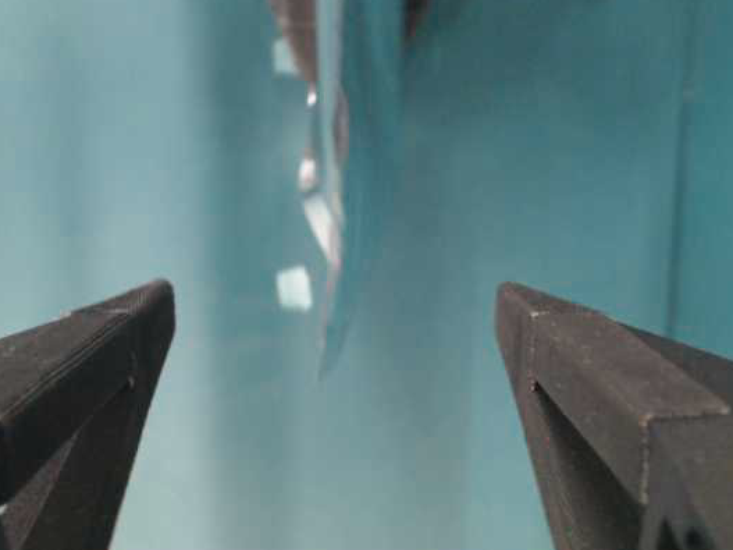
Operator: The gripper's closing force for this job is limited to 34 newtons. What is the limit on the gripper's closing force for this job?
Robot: The gripper's closing force is limited to 34 newtons.
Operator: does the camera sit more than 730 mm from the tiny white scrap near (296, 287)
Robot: Nope
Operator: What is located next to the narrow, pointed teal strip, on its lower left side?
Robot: A small whitish square patch
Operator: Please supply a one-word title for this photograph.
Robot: Teal
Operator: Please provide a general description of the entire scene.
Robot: Two dark gripper fingers enter the view from the left and right edges. Between them is a blurry teal surface with a few small pale patches, and a narrow teal strip with shiny highlights hangs down from the top.
